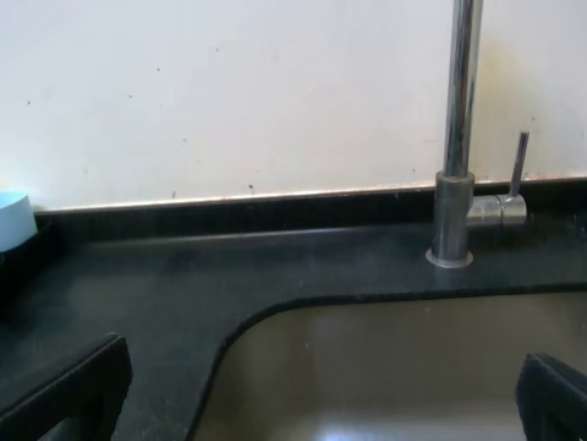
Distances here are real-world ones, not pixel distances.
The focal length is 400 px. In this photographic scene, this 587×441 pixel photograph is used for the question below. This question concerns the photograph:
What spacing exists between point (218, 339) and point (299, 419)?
124 millimetres

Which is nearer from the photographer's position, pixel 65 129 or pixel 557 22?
pixel 557 22

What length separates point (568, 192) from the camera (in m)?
0.47

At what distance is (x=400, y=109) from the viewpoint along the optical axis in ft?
1.53

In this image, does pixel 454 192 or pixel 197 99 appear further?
pixel 197 99

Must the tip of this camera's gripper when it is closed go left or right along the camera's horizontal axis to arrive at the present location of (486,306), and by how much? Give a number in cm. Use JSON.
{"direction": "right", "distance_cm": 17.9}

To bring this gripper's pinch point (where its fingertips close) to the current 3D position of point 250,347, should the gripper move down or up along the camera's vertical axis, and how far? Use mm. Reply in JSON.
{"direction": "down", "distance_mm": 80}

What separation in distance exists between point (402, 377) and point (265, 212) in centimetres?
25.5

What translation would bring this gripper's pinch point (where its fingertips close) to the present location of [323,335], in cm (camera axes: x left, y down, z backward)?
(-2.3, 7.8, -29.8)

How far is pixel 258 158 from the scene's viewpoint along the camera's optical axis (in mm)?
508

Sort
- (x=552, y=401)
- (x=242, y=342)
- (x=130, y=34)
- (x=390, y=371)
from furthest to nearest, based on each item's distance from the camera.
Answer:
(x=130, y=34), (x=390, y=371), (x=242, y=342), (x=552, y=401)

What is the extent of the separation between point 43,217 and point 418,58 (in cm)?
50.7

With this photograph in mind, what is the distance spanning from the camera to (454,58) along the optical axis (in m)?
0.35

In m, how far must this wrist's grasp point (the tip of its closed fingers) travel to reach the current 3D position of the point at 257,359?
0.29

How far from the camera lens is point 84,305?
43.8cm

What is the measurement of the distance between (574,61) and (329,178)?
12.23 inches

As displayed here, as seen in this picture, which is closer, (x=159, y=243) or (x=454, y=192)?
(x=454, y=192)

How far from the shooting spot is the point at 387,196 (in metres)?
0.50

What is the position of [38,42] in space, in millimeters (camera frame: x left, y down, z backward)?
(287, -201, -475)

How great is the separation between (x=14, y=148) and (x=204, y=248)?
27.3 cm

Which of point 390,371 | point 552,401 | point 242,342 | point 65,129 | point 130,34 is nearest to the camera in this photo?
point 552,401

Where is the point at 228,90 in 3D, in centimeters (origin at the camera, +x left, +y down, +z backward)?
(7.5, -15.2, -47.7)

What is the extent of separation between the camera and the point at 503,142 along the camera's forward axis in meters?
0.47

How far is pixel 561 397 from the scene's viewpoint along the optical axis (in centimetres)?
7.7

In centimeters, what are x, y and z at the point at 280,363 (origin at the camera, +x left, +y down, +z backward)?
(1.2, 13.8, -38.8)

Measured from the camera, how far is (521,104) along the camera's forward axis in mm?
454

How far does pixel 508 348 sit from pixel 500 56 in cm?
31.8
